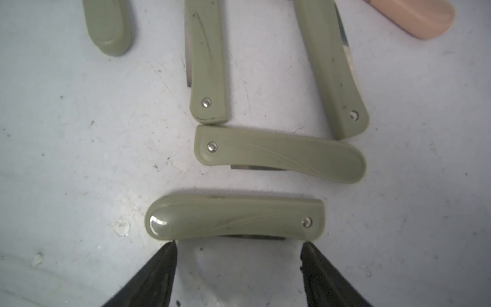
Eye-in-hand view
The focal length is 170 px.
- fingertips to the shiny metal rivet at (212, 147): 56 mm.
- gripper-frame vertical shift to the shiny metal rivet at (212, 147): Up by 47 mm.
